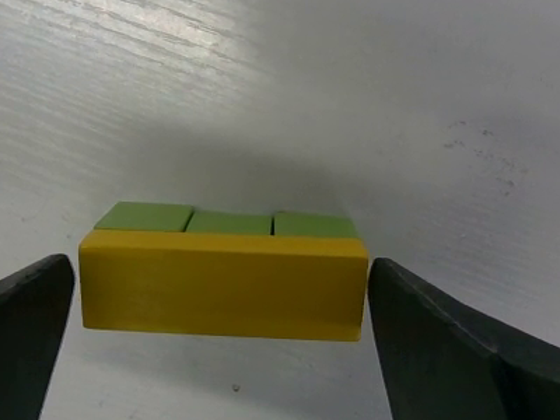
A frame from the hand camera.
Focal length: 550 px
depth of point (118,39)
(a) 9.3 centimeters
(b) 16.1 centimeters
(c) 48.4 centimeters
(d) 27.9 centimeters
(b) 16.1 centimeters
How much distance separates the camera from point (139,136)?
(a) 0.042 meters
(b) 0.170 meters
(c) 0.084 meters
(b) 0.170 meters
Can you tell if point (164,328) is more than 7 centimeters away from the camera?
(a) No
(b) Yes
(b) Yes
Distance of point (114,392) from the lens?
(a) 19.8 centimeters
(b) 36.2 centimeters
(a) 19.8 centimeters
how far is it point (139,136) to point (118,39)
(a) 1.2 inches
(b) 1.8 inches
(a) 1.2 inches
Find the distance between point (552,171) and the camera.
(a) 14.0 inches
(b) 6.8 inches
(b) 6.8 inches
